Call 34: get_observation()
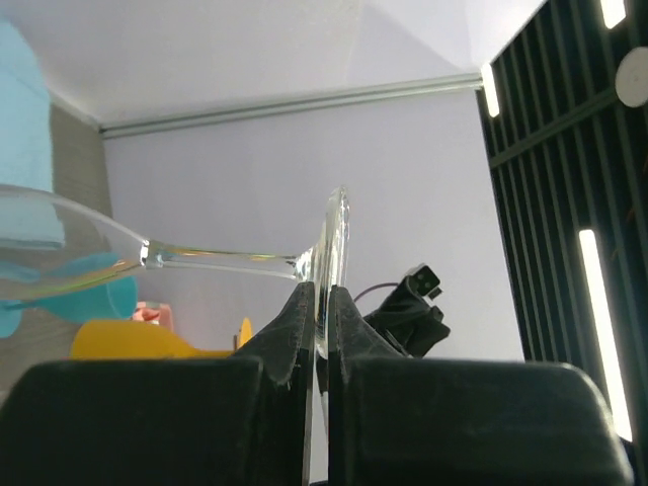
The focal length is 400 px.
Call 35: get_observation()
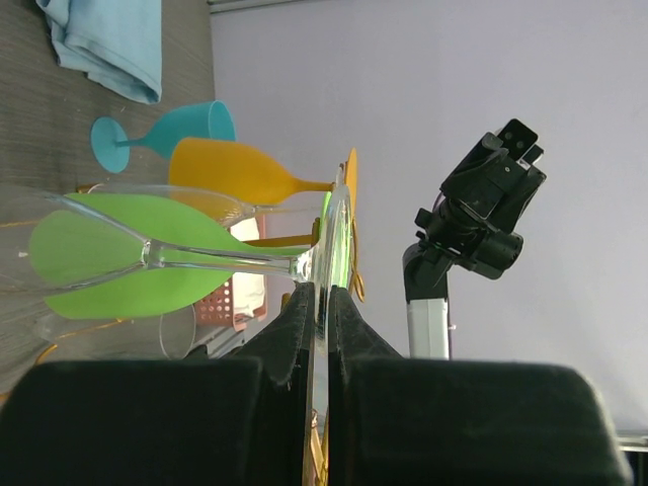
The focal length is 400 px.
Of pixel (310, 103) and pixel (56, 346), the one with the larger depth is pixel (310, 103).
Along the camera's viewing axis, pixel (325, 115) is 0.91 m out.
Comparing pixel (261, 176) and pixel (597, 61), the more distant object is pixel (597, 61).
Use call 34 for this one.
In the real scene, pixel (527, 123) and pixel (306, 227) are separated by 2.14 m, point to point.
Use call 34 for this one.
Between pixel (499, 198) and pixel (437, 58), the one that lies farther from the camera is pixel (499, 198).
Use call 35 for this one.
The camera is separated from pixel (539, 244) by 0.86 m.
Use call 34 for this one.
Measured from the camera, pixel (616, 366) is 2.01 m away.
